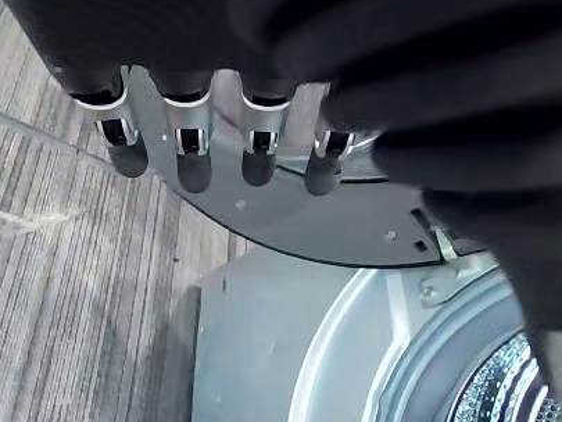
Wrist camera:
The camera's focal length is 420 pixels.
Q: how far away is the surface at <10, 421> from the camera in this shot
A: 392 mm
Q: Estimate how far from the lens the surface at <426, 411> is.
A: 344 mm
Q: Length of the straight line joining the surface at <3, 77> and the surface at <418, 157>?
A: 600 mm
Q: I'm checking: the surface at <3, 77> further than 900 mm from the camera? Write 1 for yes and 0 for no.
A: 0
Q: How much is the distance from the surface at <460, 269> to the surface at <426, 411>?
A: 121 mm
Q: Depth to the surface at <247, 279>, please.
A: 534 mm
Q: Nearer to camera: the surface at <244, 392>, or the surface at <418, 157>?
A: The surface at <418, 157>
